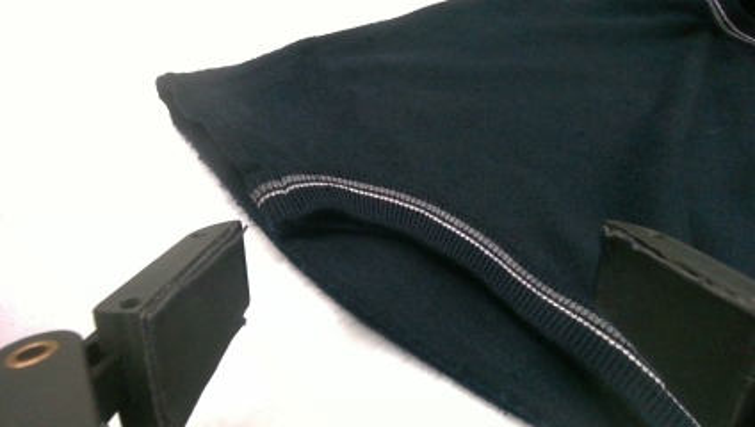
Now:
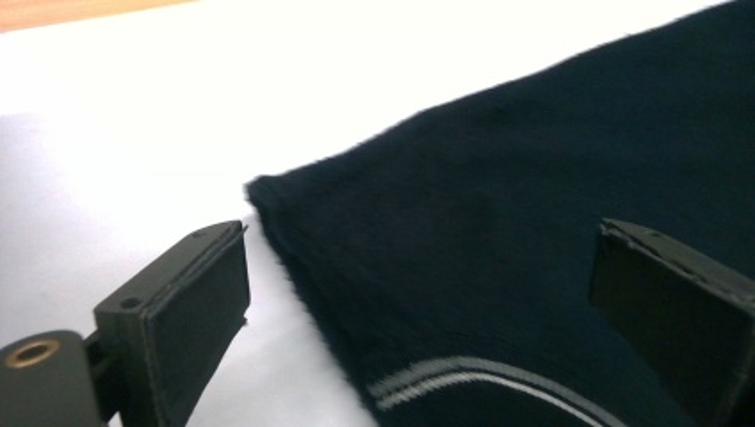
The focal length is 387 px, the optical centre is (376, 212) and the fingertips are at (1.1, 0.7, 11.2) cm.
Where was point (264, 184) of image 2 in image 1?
[174, 79]
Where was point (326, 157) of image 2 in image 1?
[226, 65]
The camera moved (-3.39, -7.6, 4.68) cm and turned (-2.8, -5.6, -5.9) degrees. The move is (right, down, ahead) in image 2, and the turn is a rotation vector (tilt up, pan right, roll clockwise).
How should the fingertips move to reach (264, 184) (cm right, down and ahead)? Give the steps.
Match in image 1: (174, 79)
Lens distortion: small
Corrected for the turn = (174, 79) rotated by (2.8, 5.6, 5.9) degrees = (232, 46)
Shift in y = 46 - 184 = -138 px
Pixels from centre = 46 - 212 = -166 px
Depth = (focal length * move down - pixels from centre * move ahead) / shift = (387 * (-7.6) - (-166) * 4.68) / (-138) = (-2941.2 - (-776.88)) / (-138) = -2164.32 / (-138) = 15.7 cm
Right of the camera = (x - centre x) * depth / focal length = (264 - 376) * 15.7 / 387 = -4.5 cm
Down from the camera = (y - centre y) * depth / focal length = (184 - 212) * 15.7 / 387 = -1.1 cm
From the fingertips = (right, down, depth) - fingertips = (-4.5, -1.1, 15.7) - (1.1, 0.7, 11.2) = (-5.6, -1.8, 4.5) cm
Between the fingers? no
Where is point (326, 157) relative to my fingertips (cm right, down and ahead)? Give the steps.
Match in image 1: (226, 65)
Lens distortion: small
Corrected for the turn = (226, 65) rotated by (2.8, 5.6, 5.9) degrees = (282, 35)
Shift in y = 35 - 157 = -122 px
Pixels from centre = 35 - 212 = -177 px
Depth = (focal length * move down - pixels from centre * move ahead) / shift = (387 * (-7.6) - (-177) * 4.68) / (-122) = (-2941.2 - (-828.36)) / (-122) = -2112.84 / (-122) = 17.3 cm
Right of the camera = (x - centre x) * depth / focal length = (326 - 376) * 17.3 / 387 = -2.2 cm
Down from the camera = (y - centre y) * depth / focal length = (157 - 212) * 17.3 / 387 = -2.5 cm
From the fingertips = (right, down, depth) - fingertips = (-2.2, -2.5, 17.3) - (1.1, 0.7, 11.2) = (-3.3, -3.2, 6.1) cm
Between the fingers? no
